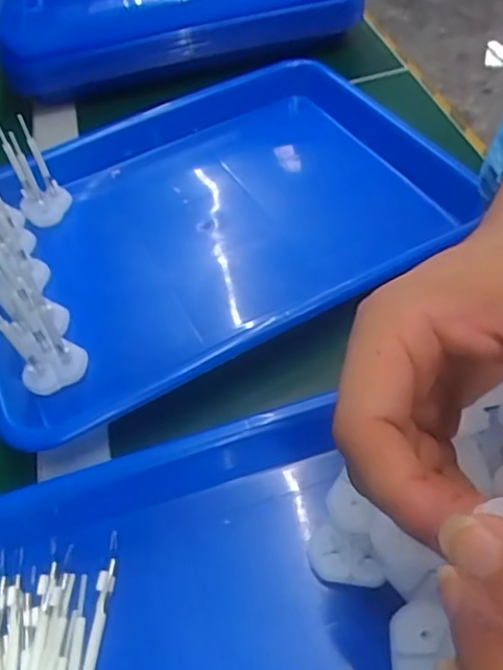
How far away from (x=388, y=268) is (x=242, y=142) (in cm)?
20.1

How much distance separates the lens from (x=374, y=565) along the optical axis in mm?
275

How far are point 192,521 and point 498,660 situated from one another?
18.8 cm

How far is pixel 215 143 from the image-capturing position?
489mm

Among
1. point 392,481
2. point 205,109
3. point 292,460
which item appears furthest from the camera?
point 205,109

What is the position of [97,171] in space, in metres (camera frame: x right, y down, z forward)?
(-0.121, -0.129, 0.465)

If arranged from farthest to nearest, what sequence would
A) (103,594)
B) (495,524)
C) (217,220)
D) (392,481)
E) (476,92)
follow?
(476,92)
(217,220)
(103,594)
(392,481)
(495,524)

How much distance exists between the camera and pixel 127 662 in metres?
0.263

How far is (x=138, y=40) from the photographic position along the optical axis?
50.1 centimetres

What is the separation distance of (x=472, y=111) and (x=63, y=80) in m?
1.440

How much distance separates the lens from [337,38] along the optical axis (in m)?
0.567

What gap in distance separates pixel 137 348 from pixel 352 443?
0.209 metres

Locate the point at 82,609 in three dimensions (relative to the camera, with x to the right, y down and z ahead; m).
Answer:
(-0.076, 0.124, 0.276)

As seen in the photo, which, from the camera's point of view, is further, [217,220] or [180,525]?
[217,220]

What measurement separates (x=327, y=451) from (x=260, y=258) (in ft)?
0.482

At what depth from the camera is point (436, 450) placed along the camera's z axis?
225mm

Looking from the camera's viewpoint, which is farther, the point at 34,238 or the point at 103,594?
the point at 34,238

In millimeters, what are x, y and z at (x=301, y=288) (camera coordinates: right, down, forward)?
(32, -30, 386)

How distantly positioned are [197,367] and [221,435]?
1.74 inches

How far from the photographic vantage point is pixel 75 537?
0.973 feet

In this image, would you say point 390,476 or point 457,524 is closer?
point 457,524

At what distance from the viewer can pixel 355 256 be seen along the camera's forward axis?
397 millimetres

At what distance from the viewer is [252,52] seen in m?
0.529
